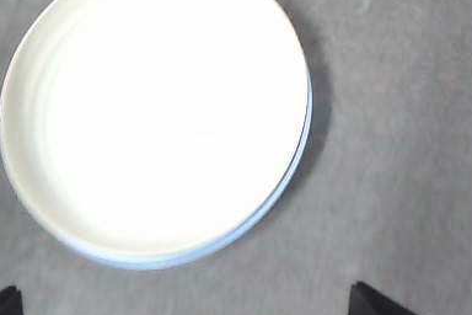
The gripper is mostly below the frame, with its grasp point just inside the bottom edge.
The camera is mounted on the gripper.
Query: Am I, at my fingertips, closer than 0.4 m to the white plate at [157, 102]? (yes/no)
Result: Yes
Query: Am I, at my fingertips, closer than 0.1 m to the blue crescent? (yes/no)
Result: No
